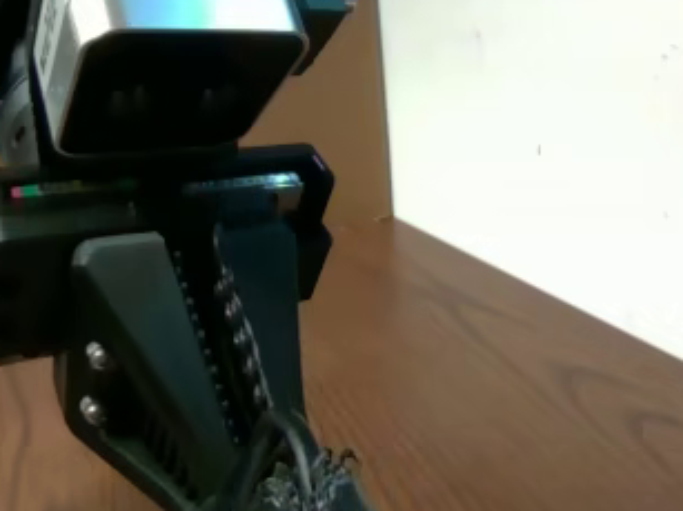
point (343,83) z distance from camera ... 42.3 in.
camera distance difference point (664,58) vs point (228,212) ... 18.6 in.
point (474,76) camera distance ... 35.5 in.
